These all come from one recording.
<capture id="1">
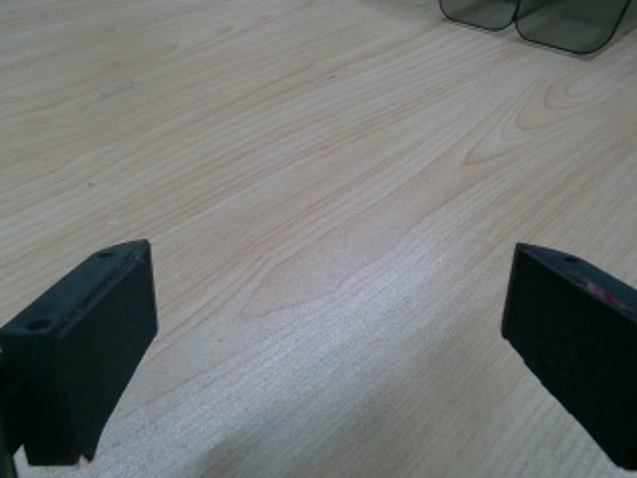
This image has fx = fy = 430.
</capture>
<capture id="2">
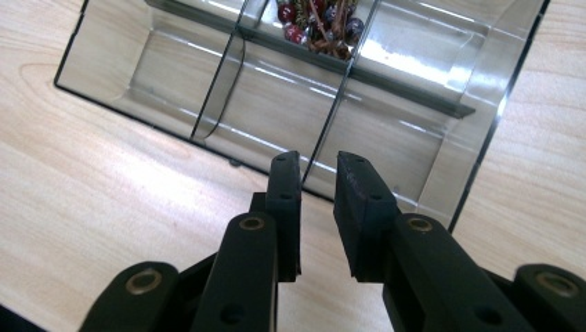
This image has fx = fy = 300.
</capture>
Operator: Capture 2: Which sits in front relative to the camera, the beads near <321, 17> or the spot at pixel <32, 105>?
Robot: The beads near <321, 17>
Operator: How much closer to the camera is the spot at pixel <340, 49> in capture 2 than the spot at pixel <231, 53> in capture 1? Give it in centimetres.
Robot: 13.3 cm
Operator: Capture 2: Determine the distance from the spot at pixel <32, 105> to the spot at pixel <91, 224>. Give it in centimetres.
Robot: 8.5 cm
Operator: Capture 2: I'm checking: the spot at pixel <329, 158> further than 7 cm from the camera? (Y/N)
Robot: Y
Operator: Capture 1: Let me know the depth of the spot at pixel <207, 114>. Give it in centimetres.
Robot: 23.6 cm
